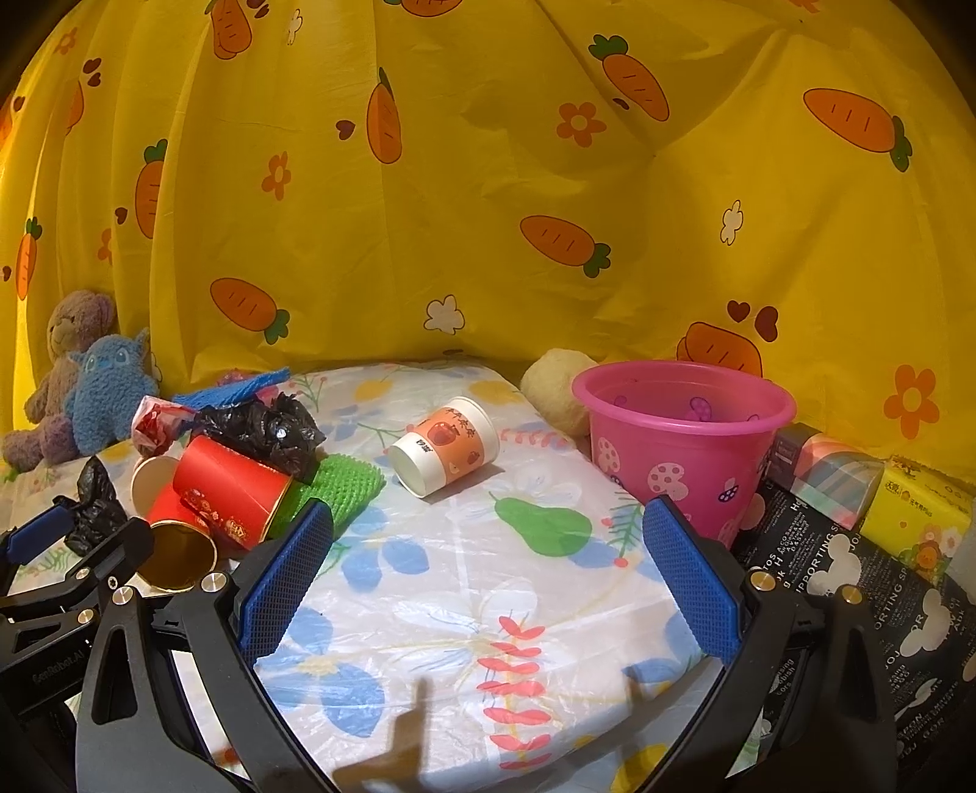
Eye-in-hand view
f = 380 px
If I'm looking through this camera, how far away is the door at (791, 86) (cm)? Not in view
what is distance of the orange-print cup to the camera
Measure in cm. 31.1cm
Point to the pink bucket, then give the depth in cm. (684, 446), 26.5cm
